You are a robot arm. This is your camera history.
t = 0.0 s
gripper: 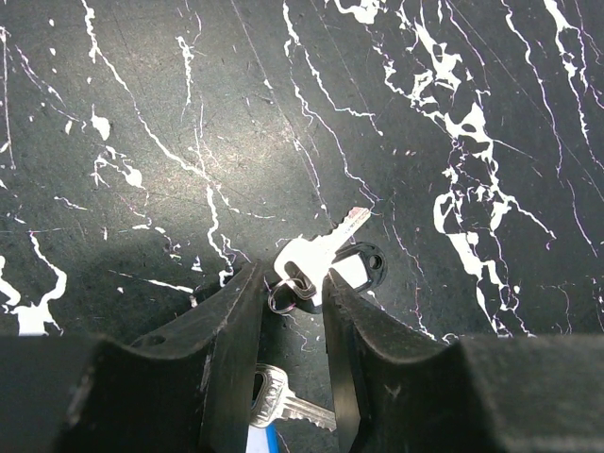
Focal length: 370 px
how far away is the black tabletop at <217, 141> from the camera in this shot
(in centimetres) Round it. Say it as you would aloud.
fifteen centimetres
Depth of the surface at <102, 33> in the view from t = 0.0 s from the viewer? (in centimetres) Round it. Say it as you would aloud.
fourteen centimetres
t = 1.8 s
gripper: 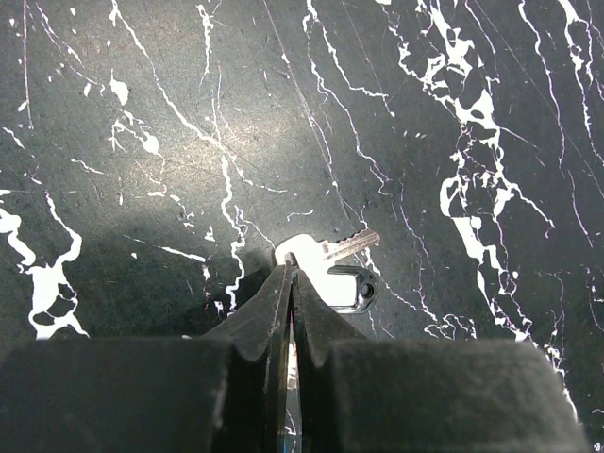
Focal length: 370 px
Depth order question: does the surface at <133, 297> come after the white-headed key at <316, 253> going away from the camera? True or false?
false
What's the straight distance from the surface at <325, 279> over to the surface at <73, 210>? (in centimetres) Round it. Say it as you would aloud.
ten centimetres
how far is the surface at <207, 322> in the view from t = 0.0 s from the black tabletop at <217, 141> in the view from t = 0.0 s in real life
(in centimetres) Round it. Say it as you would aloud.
nine centimetres
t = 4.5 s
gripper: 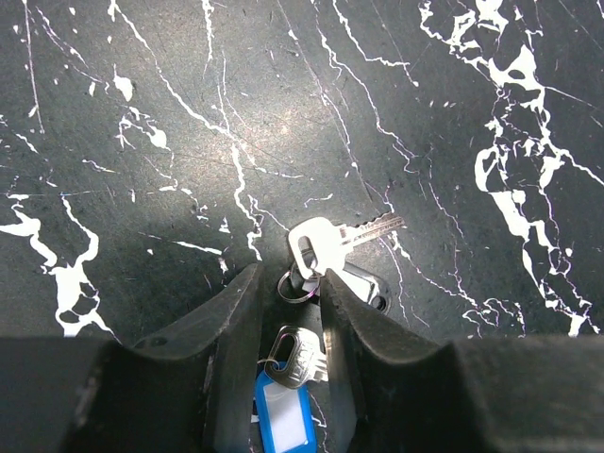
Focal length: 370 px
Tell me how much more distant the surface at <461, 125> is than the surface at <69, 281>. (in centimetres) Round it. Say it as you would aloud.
four centimetres
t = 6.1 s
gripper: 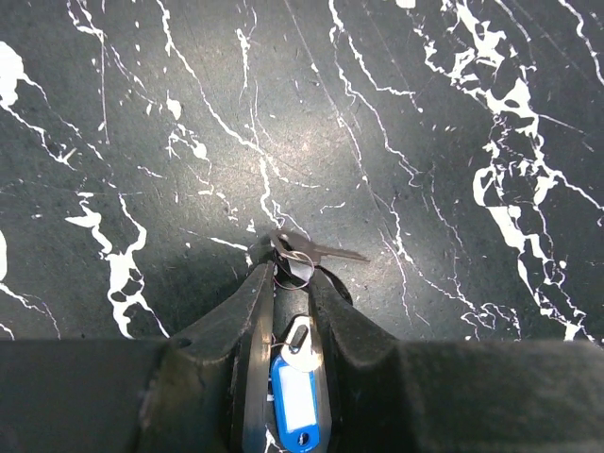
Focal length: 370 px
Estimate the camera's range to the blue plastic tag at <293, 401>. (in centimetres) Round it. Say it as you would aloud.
seventeen centimetres
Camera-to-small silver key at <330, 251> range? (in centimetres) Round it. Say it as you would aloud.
eighteen centimetres
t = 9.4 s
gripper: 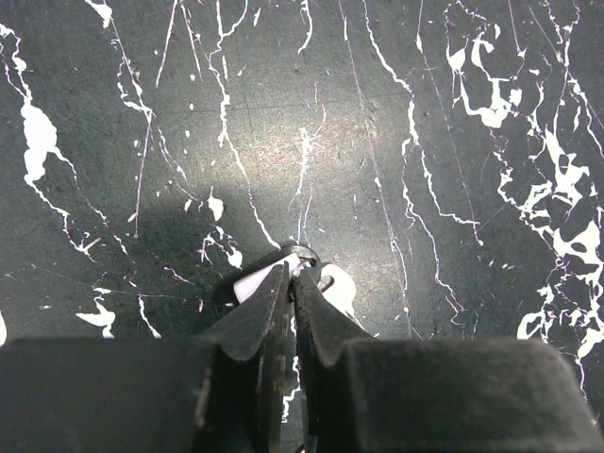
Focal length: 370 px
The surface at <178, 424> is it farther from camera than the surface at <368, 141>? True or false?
false
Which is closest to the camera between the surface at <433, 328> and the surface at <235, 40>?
the surface at <235, 40>
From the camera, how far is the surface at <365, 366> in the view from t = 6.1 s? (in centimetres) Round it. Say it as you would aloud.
four centimetres
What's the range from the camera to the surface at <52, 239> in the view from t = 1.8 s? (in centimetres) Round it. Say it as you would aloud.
thirteen centimetres
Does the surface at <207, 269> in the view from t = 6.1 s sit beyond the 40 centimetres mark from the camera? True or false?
false
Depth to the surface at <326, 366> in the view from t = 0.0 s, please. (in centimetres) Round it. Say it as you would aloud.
seventeen centimetres
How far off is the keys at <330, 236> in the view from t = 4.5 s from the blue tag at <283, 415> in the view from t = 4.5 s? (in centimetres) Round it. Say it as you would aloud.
eight centimetres
